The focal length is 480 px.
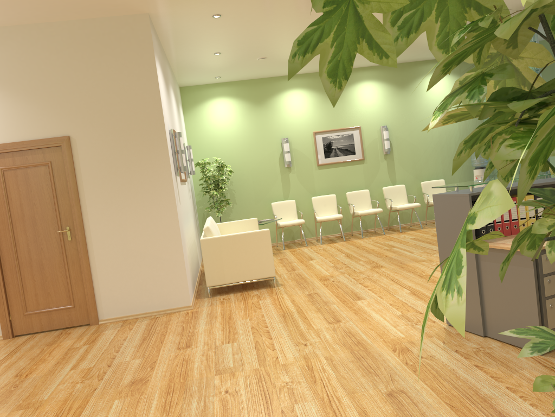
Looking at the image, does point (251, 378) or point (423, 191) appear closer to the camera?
point (251, 378)

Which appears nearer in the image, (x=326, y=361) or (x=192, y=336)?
(x=326, y=361)

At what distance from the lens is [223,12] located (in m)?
5.61

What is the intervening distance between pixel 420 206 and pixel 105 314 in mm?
6239

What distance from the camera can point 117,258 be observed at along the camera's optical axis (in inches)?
213

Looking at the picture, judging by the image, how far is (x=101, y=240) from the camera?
5371mm

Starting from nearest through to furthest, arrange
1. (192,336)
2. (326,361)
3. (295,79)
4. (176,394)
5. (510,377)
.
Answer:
1. (510,377)
2. (176,394)
3. (326,361)
4. (192,336)
5. (295,79)

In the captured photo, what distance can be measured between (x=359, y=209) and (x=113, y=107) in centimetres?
567

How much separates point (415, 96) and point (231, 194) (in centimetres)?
431

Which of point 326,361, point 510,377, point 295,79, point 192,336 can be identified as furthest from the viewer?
point 295,79

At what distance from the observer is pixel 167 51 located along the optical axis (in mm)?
6890

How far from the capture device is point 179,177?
249 inches

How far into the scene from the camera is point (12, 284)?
5.29 meters

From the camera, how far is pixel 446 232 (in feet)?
12.4

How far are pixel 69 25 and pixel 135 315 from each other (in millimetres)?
3272

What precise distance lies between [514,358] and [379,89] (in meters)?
7.52

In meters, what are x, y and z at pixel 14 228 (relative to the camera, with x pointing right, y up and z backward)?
(-2.88, -0.22, -5.26)

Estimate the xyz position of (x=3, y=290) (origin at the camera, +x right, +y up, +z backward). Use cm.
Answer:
(-300, -89, -526)

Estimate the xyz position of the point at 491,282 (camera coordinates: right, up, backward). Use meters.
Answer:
(1.54, -0.53, -3.44)

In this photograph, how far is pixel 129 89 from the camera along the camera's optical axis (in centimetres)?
533

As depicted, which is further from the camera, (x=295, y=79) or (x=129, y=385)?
(x=295, y=79)

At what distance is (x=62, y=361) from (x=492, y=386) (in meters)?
3.52

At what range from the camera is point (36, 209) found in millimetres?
5283
